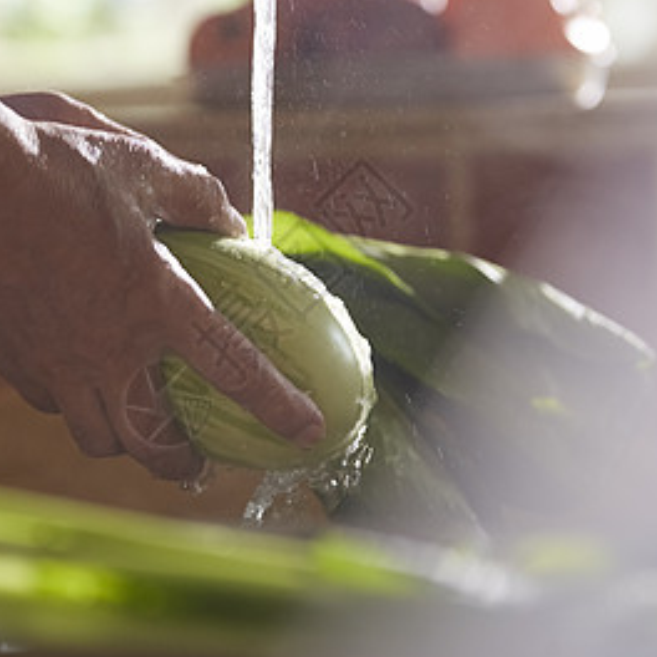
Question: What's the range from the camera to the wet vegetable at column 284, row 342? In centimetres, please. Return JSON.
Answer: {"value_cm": 101.6}

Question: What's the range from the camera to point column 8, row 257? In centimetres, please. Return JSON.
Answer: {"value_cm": 104.3}

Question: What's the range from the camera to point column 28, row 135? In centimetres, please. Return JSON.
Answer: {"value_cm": 103.8}

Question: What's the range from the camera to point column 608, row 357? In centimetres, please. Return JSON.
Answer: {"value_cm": 107.9}

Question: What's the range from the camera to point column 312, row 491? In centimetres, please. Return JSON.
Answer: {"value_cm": 105.5}

